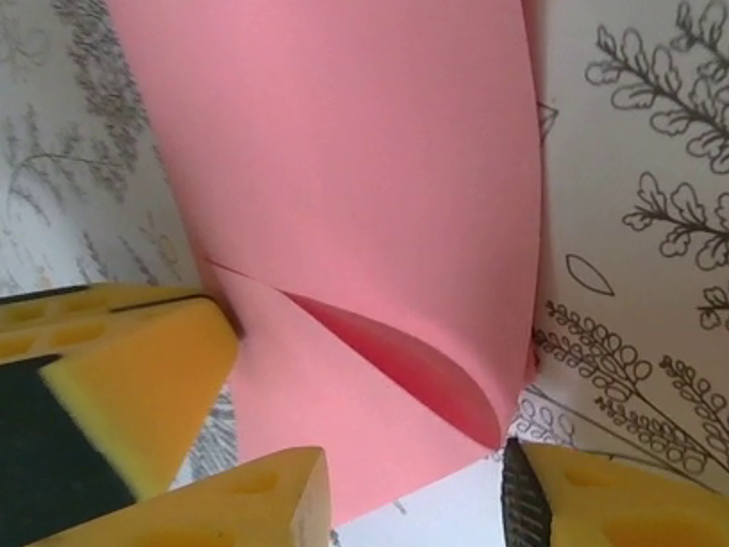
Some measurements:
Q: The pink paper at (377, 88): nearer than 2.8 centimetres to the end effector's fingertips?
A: nope
